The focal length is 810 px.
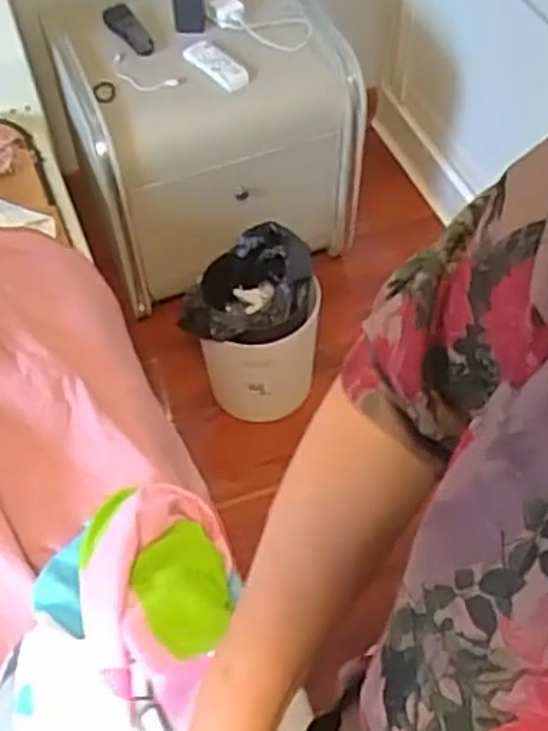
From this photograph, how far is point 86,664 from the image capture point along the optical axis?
742mm

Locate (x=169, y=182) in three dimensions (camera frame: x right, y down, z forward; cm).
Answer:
(-19.5, -34.2, 151.1)

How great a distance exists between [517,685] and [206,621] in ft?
1.785

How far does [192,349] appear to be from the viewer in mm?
1589

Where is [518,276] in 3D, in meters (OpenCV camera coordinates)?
(0.094, -0.034, 0.312)

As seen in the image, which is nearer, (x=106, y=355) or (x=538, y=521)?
(x=538, y=521)

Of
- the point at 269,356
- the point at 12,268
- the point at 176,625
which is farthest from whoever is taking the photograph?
the point at 269,356

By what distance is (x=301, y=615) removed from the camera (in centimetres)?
39.9

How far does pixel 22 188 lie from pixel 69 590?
0.776m

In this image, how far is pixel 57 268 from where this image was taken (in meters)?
1.187

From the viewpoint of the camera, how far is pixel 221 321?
51.33 inches

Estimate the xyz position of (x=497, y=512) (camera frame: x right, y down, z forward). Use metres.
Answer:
(0.069, 0.046, 0.252)

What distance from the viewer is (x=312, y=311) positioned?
1340mm

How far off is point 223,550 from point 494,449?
66.3 centimetres

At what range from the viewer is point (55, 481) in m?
0.969

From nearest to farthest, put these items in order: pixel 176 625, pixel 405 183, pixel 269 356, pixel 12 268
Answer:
pixel 176 625, pixel 12 268, pixel 269 356, pixel 405 183

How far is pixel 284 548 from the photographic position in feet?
1.333

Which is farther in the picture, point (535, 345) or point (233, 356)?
point (233, 356)

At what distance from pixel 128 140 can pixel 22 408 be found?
64.1 cm

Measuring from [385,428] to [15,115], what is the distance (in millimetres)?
1337

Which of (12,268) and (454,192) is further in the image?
(454,192)

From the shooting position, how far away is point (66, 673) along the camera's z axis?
74.6cm

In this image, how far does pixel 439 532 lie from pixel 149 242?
140.6 centimetres
